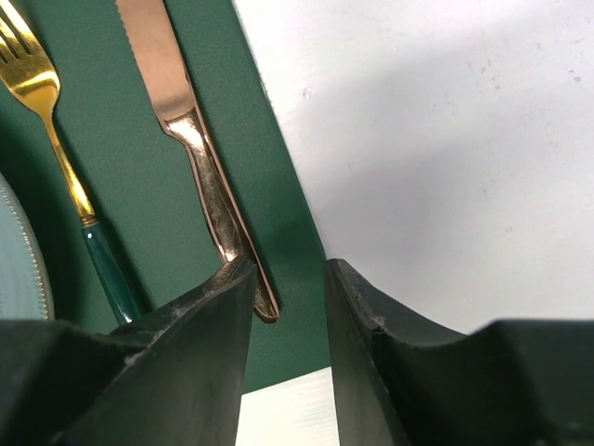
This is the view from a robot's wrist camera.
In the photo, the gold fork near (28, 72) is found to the left of the gripper.
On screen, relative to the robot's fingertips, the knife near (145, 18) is higher.
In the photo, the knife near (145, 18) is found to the left of the gripper.
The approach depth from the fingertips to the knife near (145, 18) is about 7.8 cm.
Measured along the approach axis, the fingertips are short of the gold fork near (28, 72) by 6.5 cm.
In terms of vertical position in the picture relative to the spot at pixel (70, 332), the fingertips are further up.
